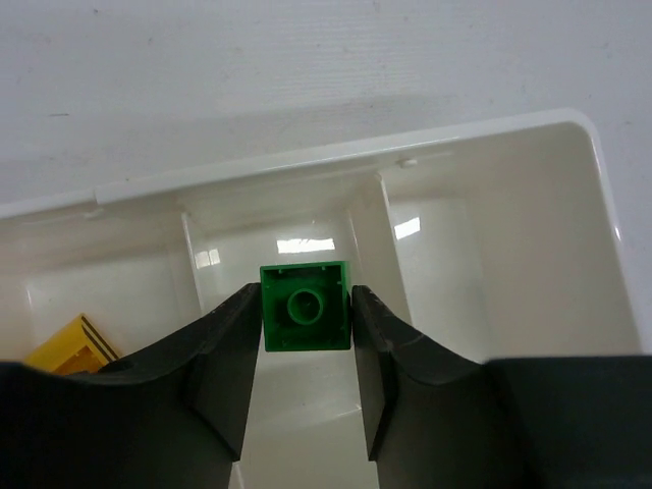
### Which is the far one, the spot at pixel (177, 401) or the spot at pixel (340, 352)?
the spot at pixel (340, 352)

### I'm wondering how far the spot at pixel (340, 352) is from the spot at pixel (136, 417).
18.7 cm

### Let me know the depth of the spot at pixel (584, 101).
27.8 cm

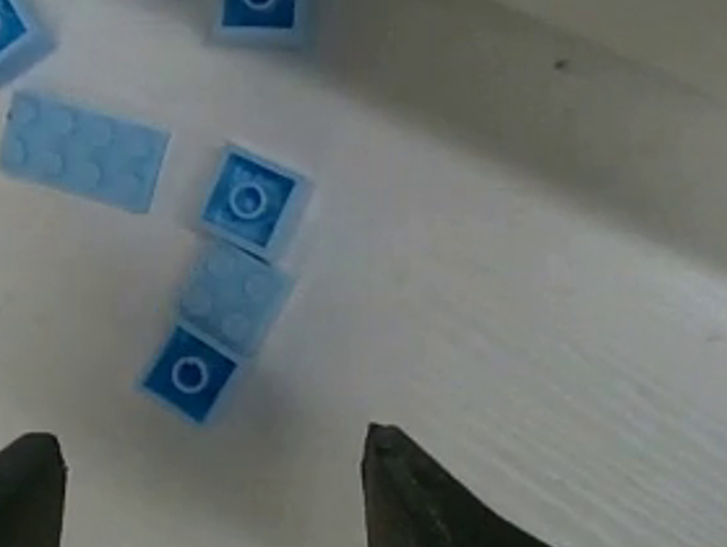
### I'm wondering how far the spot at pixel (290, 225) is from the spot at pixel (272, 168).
1.1 cm

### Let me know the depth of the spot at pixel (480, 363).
18.7 cm

